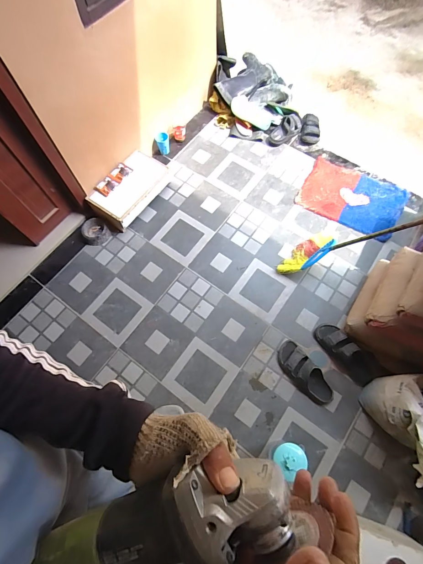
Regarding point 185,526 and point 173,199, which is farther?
point 173,199

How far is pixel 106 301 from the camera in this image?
4.936 feet

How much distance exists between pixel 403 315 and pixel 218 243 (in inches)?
37.19

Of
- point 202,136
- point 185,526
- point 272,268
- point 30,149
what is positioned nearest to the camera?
point 185,526

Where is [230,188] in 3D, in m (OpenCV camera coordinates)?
(0.116, -0.576, 1.812)

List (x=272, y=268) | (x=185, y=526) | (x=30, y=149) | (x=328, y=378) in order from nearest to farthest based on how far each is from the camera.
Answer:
(x=185, y=526)
(x=30, y=149)
(x=328, y=378)
(x=272, y=268)

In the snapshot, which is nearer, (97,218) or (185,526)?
(185,526)

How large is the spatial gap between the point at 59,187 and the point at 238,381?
127.3 centimetres

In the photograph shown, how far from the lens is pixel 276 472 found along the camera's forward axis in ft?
0.778

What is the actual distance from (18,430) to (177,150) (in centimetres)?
203.8

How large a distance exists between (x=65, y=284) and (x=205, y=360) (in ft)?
2.775

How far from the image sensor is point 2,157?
1.200 m

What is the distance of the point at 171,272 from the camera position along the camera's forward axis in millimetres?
1565

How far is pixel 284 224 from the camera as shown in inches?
66.15

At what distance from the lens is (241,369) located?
53.81 inches

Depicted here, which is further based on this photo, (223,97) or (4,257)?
(223,97)

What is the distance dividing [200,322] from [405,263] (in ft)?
3.088

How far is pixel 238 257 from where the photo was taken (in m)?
1.609

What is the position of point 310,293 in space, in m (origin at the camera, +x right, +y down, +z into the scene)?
(0.513, 0.060, 1.533)

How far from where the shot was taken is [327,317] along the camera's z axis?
1.464 m

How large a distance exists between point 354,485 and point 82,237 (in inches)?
68.09

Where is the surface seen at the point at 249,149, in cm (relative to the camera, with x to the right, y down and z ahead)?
(25.4, -89.3, 198.9)

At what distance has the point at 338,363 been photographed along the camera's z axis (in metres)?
1.353
